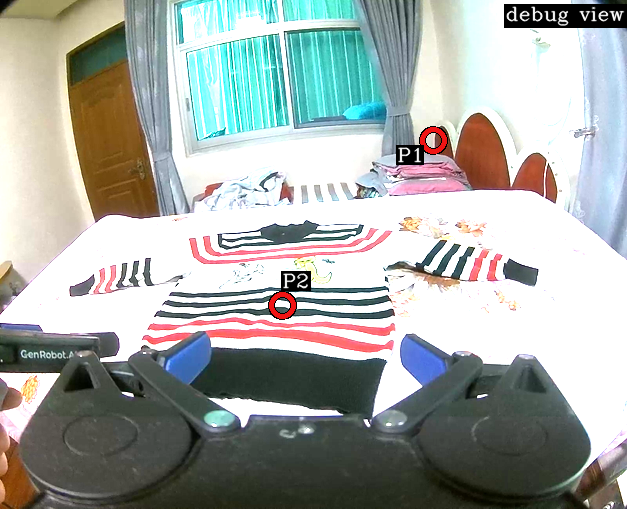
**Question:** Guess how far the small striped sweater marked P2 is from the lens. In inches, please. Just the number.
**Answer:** 19.7

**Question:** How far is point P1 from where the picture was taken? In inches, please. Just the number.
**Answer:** 80.4

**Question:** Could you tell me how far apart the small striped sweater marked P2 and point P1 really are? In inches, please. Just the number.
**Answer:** 84.6

